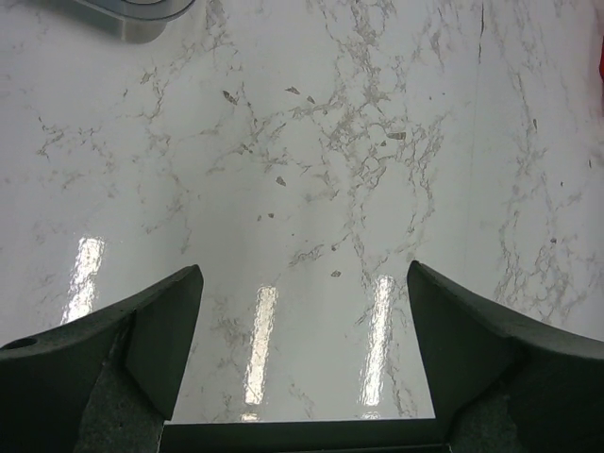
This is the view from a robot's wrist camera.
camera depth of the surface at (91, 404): 7.3 cm
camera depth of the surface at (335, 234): 36.6 cm
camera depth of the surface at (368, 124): 39.2 cm
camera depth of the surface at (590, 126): 55.4 cm
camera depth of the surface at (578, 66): 55.3 cm
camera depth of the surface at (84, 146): 28.4 cm
